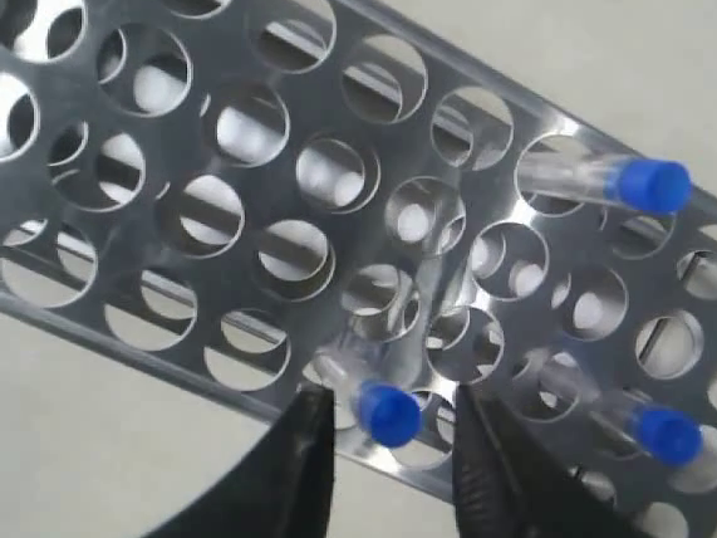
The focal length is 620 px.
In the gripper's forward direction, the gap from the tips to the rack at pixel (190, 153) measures 0.050 m.
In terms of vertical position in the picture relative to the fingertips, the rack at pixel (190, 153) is further up.
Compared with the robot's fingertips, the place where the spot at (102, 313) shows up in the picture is higher.
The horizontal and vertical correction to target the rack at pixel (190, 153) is 0.050 m to the left and 0.044 m up.
